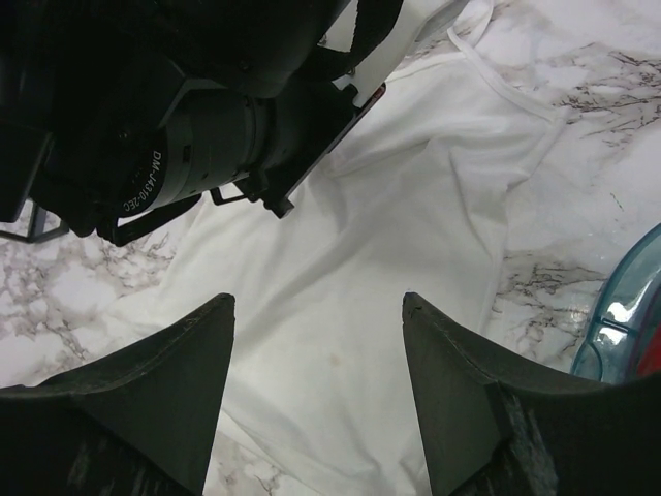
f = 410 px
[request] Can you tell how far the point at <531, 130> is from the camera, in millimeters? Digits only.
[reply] 281
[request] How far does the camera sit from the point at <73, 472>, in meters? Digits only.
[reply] 0.061
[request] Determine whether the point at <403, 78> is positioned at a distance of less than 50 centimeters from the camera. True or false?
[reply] True
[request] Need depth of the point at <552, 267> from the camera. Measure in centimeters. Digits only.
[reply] 25.3
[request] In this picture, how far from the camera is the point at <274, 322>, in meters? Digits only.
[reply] 0.336
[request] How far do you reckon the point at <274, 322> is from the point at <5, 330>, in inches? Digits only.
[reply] 17.1
